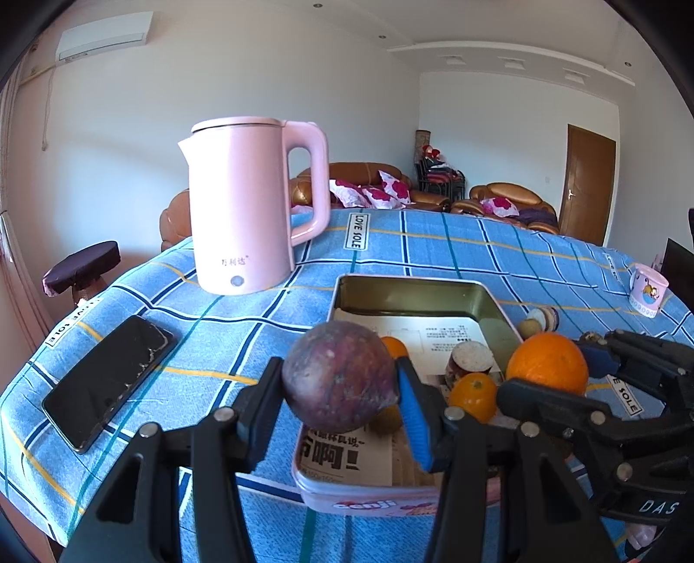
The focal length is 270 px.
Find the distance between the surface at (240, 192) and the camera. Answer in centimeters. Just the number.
27.0
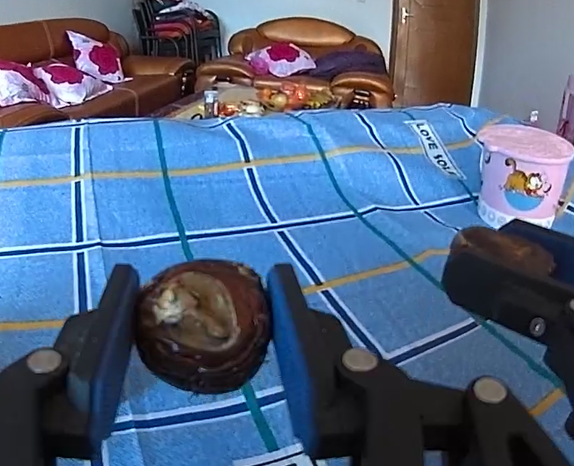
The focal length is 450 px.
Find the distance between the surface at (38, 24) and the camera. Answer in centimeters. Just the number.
243.5
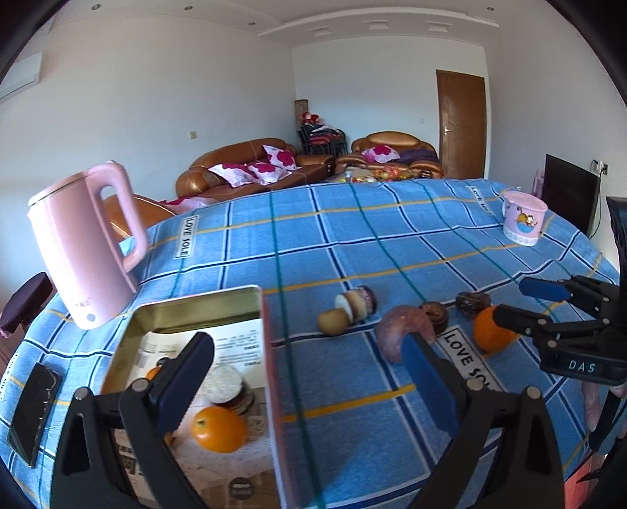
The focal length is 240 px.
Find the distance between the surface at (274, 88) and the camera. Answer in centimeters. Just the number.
317.9
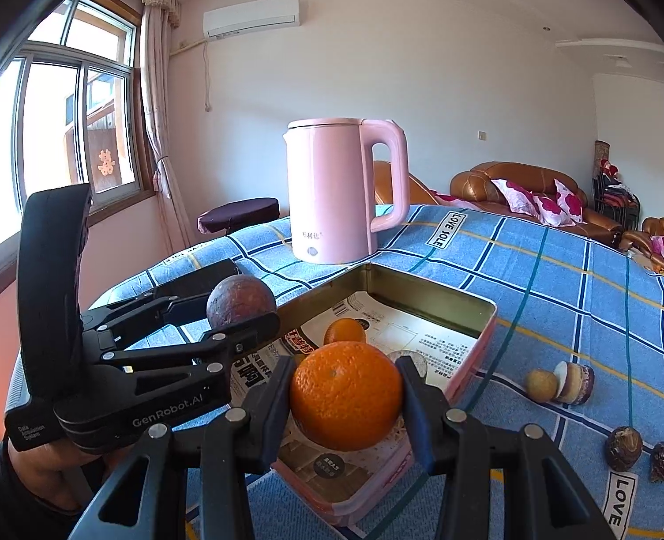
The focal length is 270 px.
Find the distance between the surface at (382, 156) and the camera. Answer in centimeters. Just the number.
221.6
